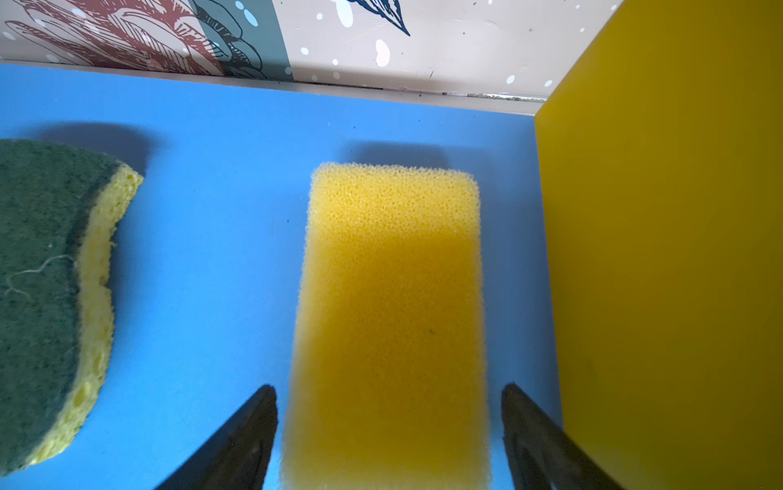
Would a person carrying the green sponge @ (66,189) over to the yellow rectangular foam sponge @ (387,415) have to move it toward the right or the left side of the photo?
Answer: right
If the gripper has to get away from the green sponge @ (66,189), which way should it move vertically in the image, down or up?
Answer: down
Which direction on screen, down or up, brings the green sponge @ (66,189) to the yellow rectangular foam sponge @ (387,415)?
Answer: down
